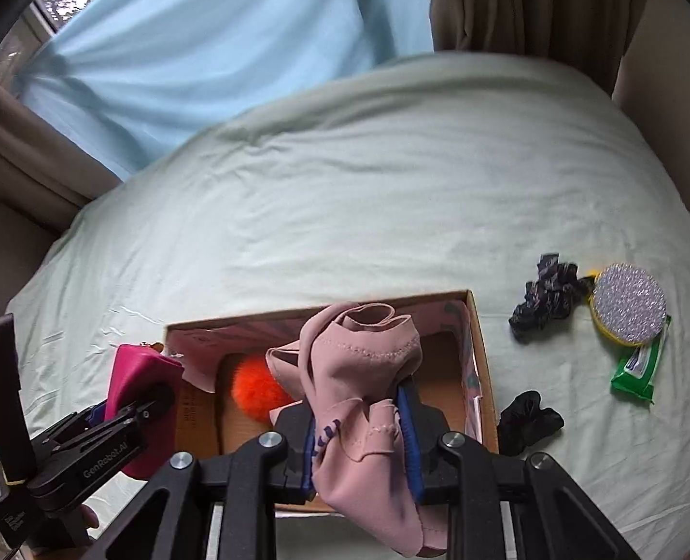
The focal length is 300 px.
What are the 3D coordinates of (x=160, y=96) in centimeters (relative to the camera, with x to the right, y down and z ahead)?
(-56.3, -57.5, 64.0)

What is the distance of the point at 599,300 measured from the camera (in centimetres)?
23.7

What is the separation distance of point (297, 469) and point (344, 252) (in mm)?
307

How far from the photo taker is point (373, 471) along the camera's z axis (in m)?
0.073

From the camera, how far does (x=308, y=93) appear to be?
0.488 meters

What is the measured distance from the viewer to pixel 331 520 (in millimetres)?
236

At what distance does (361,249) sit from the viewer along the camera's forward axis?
0.356m

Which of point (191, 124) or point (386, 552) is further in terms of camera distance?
point (191, 124)

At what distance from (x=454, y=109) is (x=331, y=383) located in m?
0.493

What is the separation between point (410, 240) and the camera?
34.4 centimetres

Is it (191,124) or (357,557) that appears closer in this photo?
(357,557)

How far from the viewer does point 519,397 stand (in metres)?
0.235

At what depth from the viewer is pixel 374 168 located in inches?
15.90

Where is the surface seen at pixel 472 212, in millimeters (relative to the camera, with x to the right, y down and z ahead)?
(156, -87, 338)

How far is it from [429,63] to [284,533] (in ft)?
2.523

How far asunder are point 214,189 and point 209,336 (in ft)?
1.071

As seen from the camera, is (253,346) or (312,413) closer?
(312,413)

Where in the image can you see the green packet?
(640, 365)
